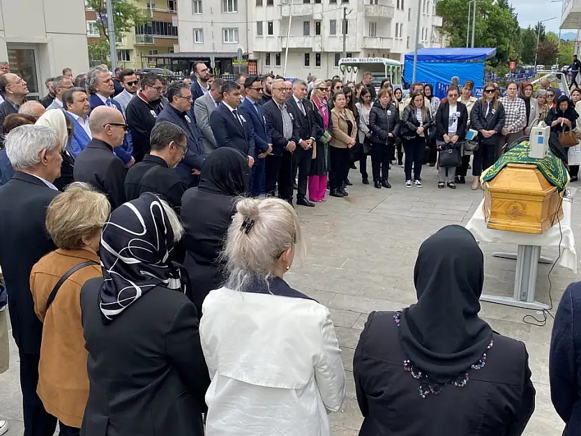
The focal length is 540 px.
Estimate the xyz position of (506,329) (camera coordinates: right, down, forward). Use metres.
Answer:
(1.80, 0.93, 4.41)

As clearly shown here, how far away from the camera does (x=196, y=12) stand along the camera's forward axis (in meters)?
50.9

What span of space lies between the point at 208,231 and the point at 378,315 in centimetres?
165

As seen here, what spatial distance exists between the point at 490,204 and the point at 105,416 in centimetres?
351

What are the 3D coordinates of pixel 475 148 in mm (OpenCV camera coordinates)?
(3171, -1197, 9078)

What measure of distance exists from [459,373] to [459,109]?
321 inches

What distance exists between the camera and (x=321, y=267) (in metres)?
5.92

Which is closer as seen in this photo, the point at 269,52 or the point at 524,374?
the point at 524,374

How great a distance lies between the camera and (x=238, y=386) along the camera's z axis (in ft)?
6.11

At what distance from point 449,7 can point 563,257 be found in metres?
56.0

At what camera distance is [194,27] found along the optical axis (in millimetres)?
50909

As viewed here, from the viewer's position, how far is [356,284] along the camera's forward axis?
17.7 ft

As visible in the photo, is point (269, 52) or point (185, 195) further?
point (269, 52)

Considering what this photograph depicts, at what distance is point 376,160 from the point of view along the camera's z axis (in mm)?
9619

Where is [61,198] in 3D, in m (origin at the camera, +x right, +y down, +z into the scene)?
(-1.02, -0.09, 2.49)

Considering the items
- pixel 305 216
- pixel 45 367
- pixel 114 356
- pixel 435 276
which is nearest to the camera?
pixel 435 276

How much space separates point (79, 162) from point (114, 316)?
8.22ft

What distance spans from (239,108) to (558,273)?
4.44 metres

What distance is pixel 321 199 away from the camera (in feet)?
29.1

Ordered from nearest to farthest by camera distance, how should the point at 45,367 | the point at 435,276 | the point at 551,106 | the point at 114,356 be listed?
the point at 435,276, the point at 114,356, the point at 45,367, the point at 551,106

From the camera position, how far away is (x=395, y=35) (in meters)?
48.7

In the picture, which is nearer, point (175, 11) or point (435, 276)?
point (435, 276)

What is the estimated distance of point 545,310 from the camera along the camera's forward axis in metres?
4.69
